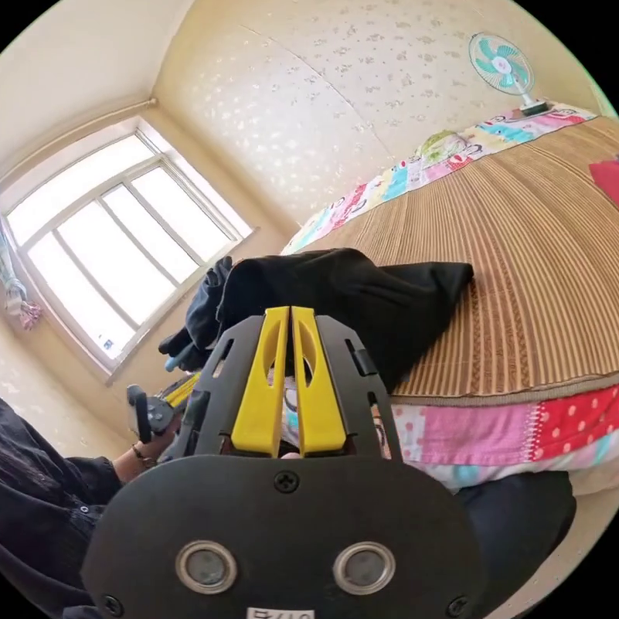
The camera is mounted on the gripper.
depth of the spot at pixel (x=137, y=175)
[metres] 1.715 m
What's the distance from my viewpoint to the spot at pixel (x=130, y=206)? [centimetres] 163.8 cm
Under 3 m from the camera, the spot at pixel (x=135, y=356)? yes
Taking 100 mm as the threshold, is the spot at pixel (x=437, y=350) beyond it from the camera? yes
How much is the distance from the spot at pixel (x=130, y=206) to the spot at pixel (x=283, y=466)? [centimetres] 268.6 cm
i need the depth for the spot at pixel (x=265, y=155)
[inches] 73.8 in
